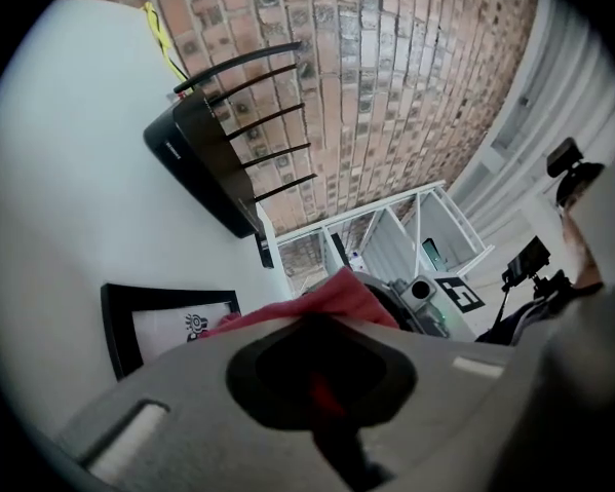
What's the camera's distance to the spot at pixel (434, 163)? Roughly 76.0cm.
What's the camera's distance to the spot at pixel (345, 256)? Roughly 82.0cm.
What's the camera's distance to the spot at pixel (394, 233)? Roughly 93.6cm.
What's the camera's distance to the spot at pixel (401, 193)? Roughly 87.6cm.
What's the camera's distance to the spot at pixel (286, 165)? Roughly 51.6cm.
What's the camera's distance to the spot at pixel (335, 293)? Roughly 8.6cm.
